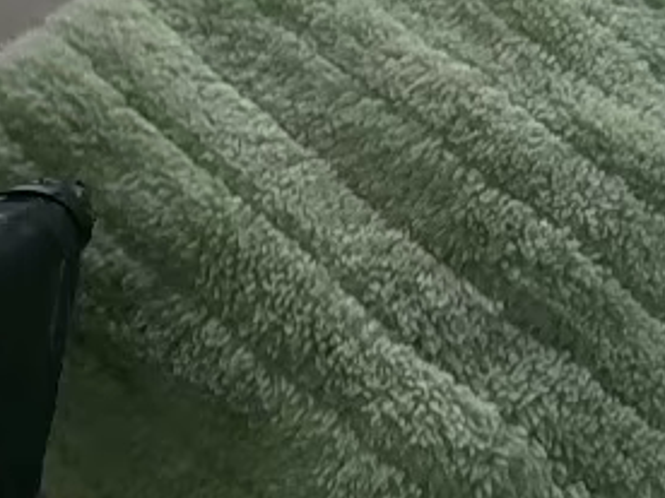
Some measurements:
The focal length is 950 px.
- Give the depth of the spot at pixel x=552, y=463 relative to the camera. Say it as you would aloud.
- eleven centimetres
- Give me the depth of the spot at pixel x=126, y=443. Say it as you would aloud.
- eleven centimetres
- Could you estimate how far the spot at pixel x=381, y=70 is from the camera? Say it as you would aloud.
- thirteen centimetres
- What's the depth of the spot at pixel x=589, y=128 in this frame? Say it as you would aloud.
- thirteen centimetres
